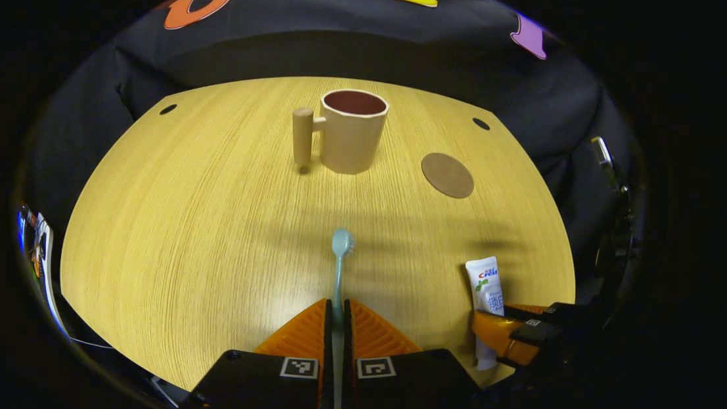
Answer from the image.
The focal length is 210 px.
**Question:** how far pixel column 268, row 110 from pixel column 459, row 263
[centimetres] Number only.
**Answer:** 42

**Question:** Would pixel column 421, row 333 be more than 8 centimeters from the camera in this shot? True or false?
**Answer:** True

**Question:** Would you say pixel column 268, row 110 or pixel column 444, row 355 is farther from the camera?
**Answer:** pixel column 268, row 110

**Question:** distance from camera to pixel column 213, row 88, in centimetres? Number only.
**Answer:** 39

**Question:** Find the distance between pixel column 206, row 104 and the camera. [centimetres] Number only.
**Answer:** 34

**Question:** what depth is pixel column 459, row 263 at
[centimetres] Number only.
**Answer:** 23

**Question:** Tell me the distance from the camera to pixel column 321, row 174. [centimetres] Number only.
**Answer:** 26

